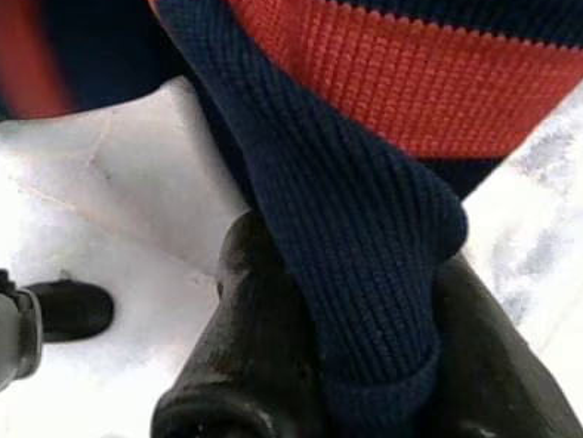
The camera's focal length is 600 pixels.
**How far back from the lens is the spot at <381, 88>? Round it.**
6 cm

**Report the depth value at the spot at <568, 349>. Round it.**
83 cm

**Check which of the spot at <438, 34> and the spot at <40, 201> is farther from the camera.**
The spot at <40, 201>

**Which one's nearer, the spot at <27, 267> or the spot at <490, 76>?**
The spot at <490, 76>

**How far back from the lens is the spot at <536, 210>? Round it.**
84 cm

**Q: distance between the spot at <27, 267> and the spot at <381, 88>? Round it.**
72 cm

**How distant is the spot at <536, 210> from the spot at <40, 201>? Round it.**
65 cm

